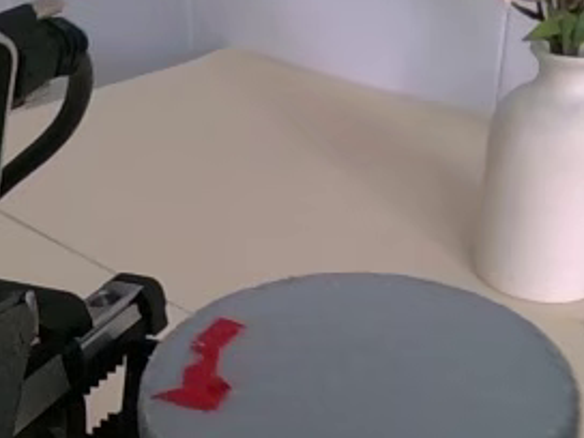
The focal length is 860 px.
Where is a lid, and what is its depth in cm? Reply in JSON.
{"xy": [361, 396], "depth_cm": 8.6}
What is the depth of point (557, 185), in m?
0.48
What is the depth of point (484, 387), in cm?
8.8
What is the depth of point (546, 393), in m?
0.09
